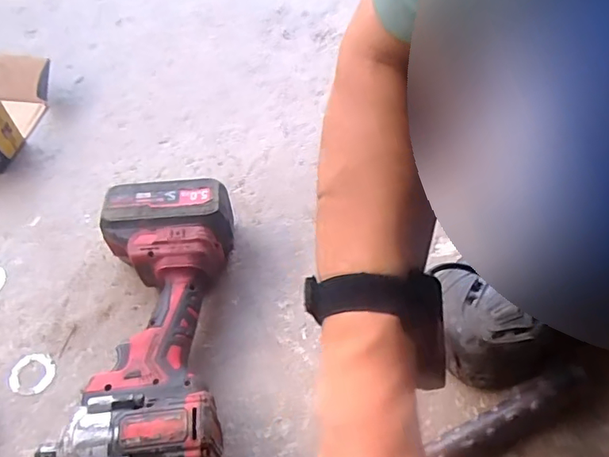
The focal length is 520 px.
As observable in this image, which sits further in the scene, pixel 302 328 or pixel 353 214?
pixel 302 328

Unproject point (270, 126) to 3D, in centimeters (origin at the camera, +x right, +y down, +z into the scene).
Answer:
(-4.3, -12.8, 65.1)

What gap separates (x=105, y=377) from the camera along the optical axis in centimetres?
42.0

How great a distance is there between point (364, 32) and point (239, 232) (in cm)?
30.7

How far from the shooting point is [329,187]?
0.306 meters

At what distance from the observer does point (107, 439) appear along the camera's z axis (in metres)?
0.373

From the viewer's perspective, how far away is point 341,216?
0.300 metres

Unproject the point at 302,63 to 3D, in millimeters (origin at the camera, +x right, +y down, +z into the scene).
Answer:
(-3, -230, 728)

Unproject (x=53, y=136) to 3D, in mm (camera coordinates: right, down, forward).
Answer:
(-325, -120, 662)

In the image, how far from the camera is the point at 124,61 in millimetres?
739

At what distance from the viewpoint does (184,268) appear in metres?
0.466

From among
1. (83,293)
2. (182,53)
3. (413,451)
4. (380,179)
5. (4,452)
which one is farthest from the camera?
(182,53)

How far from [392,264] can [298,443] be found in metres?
0.223

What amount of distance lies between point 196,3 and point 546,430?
0.737 m

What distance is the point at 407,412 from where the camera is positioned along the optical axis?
0.264m

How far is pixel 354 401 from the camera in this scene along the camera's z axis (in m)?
0.269

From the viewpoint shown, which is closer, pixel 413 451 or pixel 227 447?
pixel 413 451

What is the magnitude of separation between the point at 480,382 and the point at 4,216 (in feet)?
1.717

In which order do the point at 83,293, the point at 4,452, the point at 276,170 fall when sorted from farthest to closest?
the point at 276,170
the point at 83,293
the point at 4,452

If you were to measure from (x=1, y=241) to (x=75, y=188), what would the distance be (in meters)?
0.101

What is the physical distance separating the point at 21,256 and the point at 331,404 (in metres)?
0.418

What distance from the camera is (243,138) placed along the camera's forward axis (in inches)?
25.30

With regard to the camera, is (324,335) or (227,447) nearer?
(324,335)
